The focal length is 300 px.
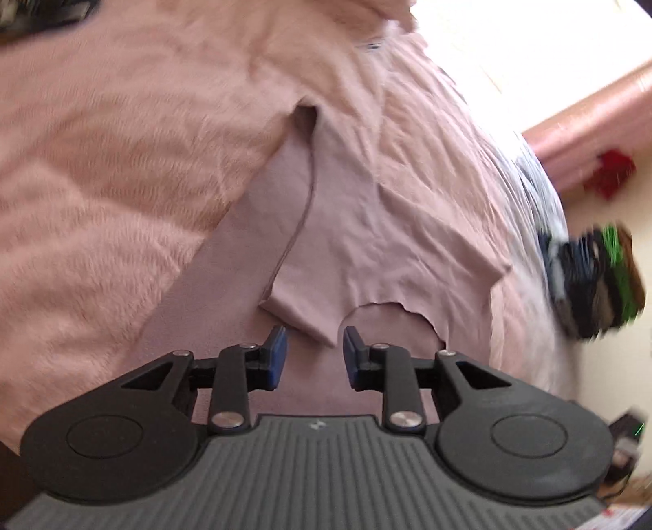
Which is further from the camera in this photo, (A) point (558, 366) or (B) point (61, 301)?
(A) point (558, 366)

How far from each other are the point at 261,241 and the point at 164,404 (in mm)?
153

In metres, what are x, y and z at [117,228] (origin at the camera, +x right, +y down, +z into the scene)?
(-0.120, -0.019, 0.153)

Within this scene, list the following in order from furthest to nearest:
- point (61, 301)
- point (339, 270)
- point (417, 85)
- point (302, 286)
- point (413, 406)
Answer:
point (417, 85)
point (339, 270)
point (302, 286)
point (61, 301)
point (413, 406)

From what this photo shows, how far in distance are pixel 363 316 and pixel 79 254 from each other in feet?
0.674

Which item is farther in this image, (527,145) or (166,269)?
(527,145)

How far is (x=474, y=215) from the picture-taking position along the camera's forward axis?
1.637 ft

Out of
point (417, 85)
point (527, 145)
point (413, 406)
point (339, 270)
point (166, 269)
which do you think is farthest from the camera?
point (527, 145)

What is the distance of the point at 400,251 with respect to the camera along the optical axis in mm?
301

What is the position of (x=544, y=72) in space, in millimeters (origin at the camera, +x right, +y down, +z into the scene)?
(1920, -1594, 1646)

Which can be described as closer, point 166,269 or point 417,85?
point 166,269

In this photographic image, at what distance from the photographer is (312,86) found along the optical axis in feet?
1.133

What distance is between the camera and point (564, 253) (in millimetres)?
695

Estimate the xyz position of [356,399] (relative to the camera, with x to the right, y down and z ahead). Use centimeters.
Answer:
(2.8, 10.1, 20.4)

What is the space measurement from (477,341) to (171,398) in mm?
355

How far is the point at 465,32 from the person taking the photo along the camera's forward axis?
1.787 m

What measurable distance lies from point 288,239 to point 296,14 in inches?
16.70

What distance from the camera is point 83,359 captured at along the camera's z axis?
4.55 inches

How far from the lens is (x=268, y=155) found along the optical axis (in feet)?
0.772

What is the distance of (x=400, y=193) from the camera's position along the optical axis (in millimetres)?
365

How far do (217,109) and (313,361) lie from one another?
20.7 centimetres

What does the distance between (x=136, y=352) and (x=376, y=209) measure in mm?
260

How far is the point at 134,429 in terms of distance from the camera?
0.164ft
